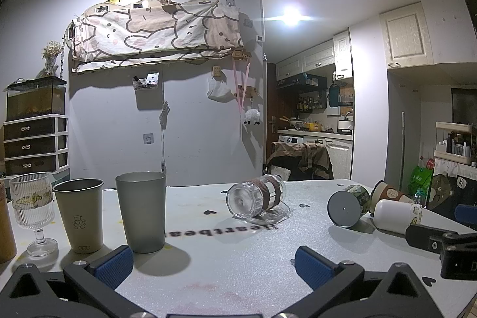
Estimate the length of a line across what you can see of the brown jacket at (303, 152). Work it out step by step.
Real size ~ 16.8 cm
Edge pixels: (300, 169), (306, 142)
Size in the image = sqrt((306 - 300)**2 + (169 - 142)**2) = 28 px
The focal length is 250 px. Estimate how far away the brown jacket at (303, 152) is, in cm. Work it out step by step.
Distance = focal length * real size / size in the image = 250 * 16.8 / 28 = 150.0 cm
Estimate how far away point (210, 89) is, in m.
1.26
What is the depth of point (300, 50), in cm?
257.9
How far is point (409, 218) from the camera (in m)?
0.34
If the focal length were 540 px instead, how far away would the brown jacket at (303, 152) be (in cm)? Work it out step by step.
Distance = focal length * real size / size in the image = 540 * 16.8 / 28 = 324.0 cm
